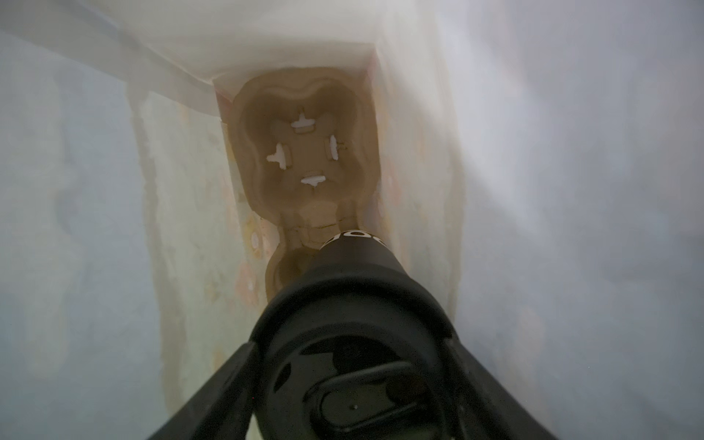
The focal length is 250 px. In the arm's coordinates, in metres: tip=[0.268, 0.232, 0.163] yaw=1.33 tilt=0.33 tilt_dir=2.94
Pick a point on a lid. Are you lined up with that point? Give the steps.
Lid: pixel (351, 385)
Going straight down, the gripper lands at: (345, 354)
Error right in the picture ≈ 0.002 m
Error up in the picture ≈ -0.001 m
Picture right, in the arm's axes = (cos(yaw), sin(yaw)) = (cos(1.33), sin(1.33)) = (0.238, 0.971)
Picture up, in the arm's axes = (-sin(yaw), cos(yaw)) = (-0.971, 0.238)
Move = error right * picture right + error up * picture up = 0.002 * (0.238, 0.971) + (-0.001) * (-0.971, 0.238) = (0.001, 0.002) m
New position = tip + move = (0.268, 0.232) + (0.001, 0.002) = (0.269, 0.234) m
Distance to move = sqrt(0.001^2 + 0.002^2) = 0.002 m
Lined up (within 0.02 m)? 0.002 < 0.02, so yes
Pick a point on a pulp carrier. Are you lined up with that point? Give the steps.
Pulp carrier: pixel (304, 152)
Going straight down, the gripper lands at: (345, 354)
Error right in the picture ≈ -0.037 m
Error up in the picture ≈ 0.083 m
Picture right, in the arm's axes = (cos(yaw), sin(yaw)) = (cos(1.33), sin(1.33)) = (0.238, 0.971)
Picture up, in the arm's axes = (-sin(yaw), cos(yaw)) = (-0.971, 0.238)
Move = error right * picture right + error up * picture up = -0.037 * (0.238, 0.971) + 0.083 * (-0.971, 0.238) = (-0.089, -0.016) m
New position = tip + move = (0.268, 0.232) + (-0.089, -0.016) = (0.179, 0.216) m
Distance to move = sqrt((-0.089)^2 + (-0.016)^2) = 0.090 m
Lined up (within 0.02 m)? 0.090 >= 0.02, so no
